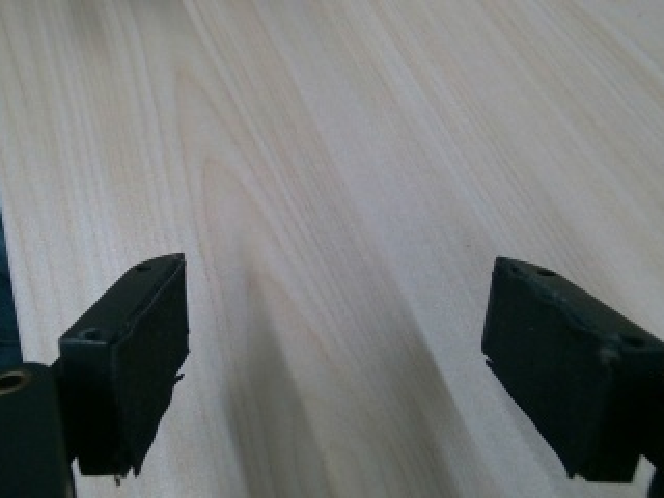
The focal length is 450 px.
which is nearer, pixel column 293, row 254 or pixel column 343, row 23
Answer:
Pretty sure it's pixel column 293, row 254.
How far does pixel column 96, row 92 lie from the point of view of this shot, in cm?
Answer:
That's 15.7 centimetres.
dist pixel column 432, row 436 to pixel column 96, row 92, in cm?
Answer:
About 15.8 centimetres apart.
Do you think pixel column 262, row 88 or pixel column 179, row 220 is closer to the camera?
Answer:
Pretty sure it's pixel column 179, row 220.
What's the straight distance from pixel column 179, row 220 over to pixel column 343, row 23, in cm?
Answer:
roughly 10.0 centimetres
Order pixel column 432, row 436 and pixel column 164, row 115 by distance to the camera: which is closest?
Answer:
Going with pixel column 432, row 436.
